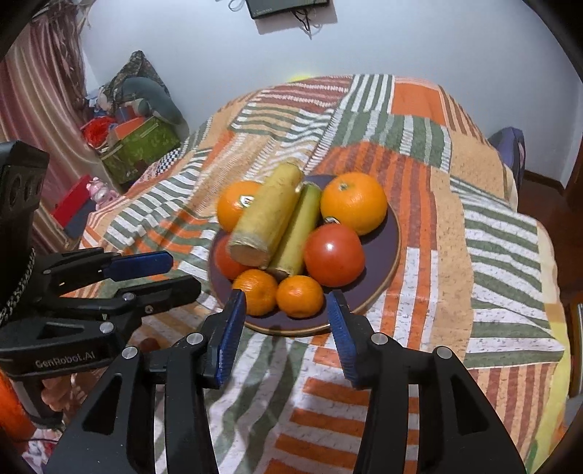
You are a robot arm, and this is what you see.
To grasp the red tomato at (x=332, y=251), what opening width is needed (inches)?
1.8 in

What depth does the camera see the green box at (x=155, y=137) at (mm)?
1226 mm

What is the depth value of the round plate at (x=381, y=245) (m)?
0.183 m

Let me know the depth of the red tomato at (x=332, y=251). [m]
0.160 m

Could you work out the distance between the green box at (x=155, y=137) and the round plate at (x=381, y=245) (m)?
1.589 m

